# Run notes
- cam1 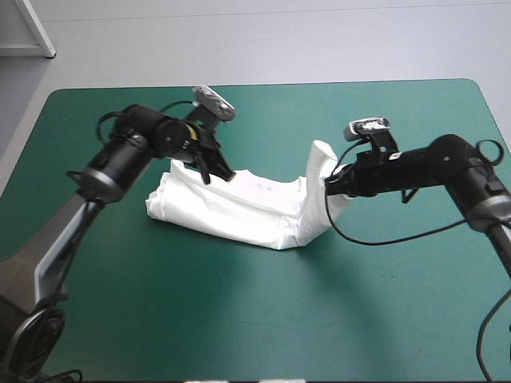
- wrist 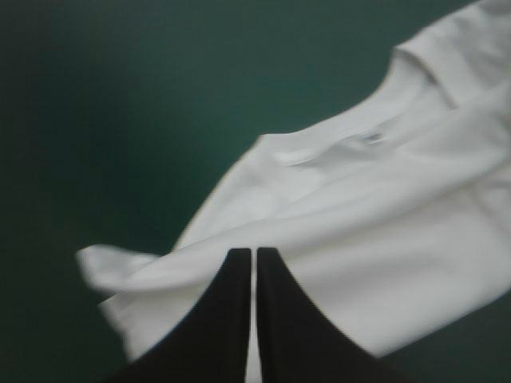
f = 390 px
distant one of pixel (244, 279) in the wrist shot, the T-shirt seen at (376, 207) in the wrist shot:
the T-shirt seen at (376, 207) in the wrist shot
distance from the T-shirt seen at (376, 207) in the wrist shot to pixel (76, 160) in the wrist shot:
0.26 meters
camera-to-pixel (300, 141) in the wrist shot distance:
0.32 meters
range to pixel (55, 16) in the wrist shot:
0.39 meters
